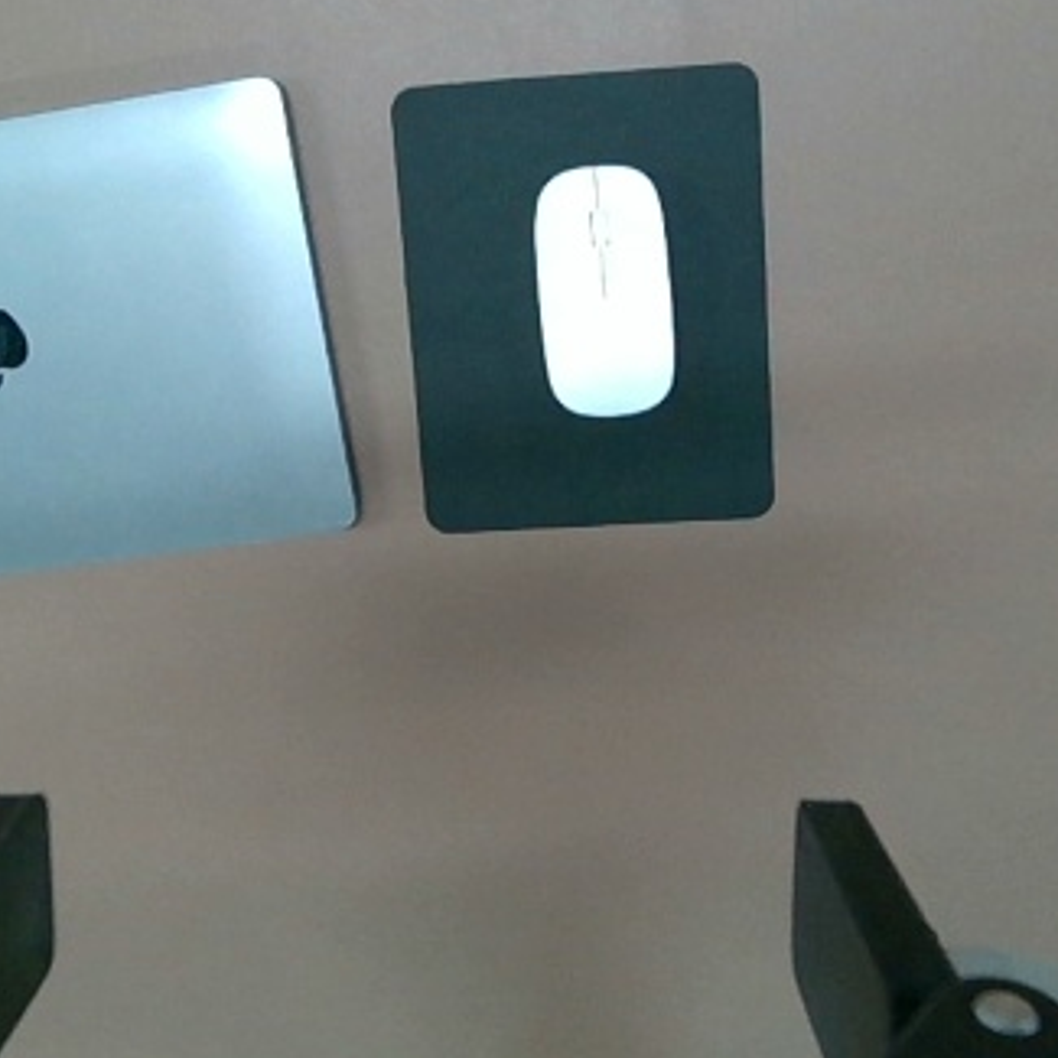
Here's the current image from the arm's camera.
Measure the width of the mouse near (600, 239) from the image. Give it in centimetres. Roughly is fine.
6 cm.

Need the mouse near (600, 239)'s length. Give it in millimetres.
114 mm.

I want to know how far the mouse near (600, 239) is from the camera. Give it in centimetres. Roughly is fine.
56 cm.

